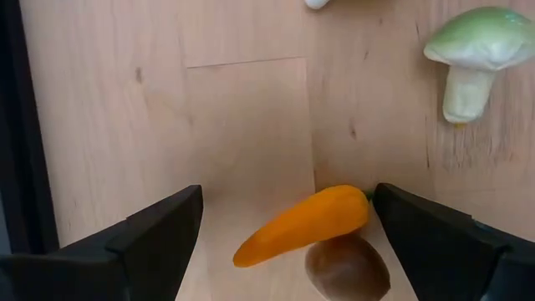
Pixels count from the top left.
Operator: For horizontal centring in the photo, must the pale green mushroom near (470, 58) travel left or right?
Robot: left
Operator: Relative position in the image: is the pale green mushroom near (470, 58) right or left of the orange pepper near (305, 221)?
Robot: right
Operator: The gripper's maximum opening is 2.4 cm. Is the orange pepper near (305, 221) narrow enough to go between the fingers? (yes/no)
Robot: Yes.
